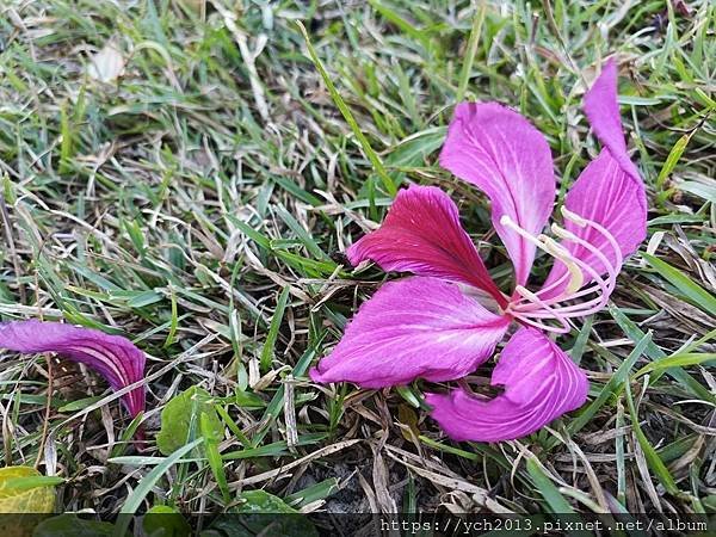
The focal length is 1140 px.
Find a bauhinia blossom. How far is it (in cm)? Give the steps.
Position in the image: (457, 272)
Endpoints: (429, 401), (615, 65)
Size in the image = sqrt((615 - 429)^2 + (401 - 65)^2) = 384 px
Physical size: about 10.6 cm
Depth = focal length * physical size / size in the image = 1140 * 10.6 / 384 = 31.5 cm
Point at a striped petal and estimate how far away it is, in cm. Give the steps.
Position in the image: (413, 337)
Endpoints: (310, 372), (506, 318)
Size in the image = sqrt((506 - 310)^2 + (372 - 318)^2) = 203 px
Physical size: about 5.4 cm
Depth = focal length * physical size / size in the image = 1140 * 5.4 / 203 = 30.3 cm
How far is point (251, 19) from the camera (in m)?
0.422
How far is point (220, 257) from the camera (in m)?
0.359
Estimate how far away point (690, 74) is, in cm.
37.4
